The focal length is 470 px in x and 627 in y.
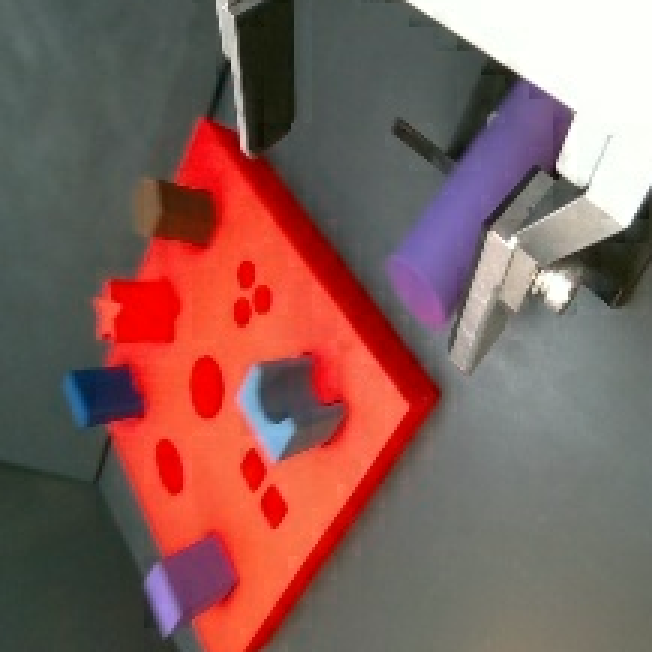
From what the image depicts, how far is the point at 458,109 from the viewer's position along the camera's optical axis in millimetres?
294

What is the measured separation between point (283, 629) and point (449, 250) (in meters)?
0.296

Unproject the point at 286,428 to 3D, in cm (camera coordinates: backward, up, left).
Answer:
(-24.8, -4.0, 2.0)

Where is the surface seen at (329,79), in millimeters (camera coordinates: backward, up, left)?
(-348, 138, -2)

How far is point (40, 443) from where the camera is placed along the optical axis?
0.504m

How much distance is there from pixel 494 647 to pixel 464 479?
7.8cm

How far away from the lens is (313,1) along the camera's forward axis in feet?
1.164

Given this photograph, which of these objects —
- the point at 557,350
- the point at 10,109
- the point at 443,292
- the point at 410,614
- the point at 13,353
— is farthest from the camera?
the point at 13,353

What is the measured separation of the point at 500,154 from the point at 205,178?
9.03 inches

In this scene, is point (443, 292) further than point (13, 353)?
No

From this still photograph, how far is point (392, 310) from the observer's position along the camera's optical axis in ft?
1.059

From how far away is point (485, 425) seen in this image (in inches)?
11.35

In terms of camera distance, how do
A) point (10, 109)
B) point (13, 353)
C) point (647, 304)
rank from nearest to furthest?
point (647, 304) < point (10, 109) < point (13, 353)

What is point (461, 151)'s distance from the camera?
0.944 feet

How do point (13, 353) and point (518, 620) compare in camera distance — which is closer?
point (518, 620)

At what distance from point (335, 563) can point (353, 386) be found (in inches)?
5.01

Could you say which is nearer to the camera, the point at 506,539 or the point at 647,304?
the point at 647,304

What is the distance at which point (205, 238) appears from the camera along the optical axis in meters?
0.346

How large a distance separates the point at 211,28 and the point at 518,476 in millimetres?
346

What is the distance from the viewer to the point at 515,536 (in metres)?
0.279

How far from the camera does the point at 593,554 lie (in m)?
0.256

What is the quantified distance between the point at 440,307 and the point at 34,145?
38.1 cm

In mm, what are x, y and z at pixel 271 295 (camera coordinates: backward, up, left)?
(-333, 16, 38)
